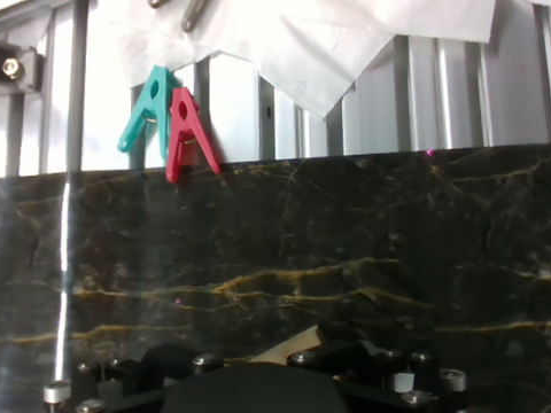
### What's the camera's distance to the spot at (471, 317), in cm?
27.7 centimetres

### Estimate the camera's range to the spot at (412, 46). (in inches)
12.0 inches

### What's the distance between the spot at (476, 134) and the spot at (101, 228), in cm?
22.3 centimetres

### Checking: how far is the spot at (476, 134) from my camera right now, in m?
0.293 metres

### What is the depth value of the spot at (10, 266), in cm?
30.8 centimetres

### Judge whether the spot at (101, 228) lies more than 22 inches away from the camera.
no

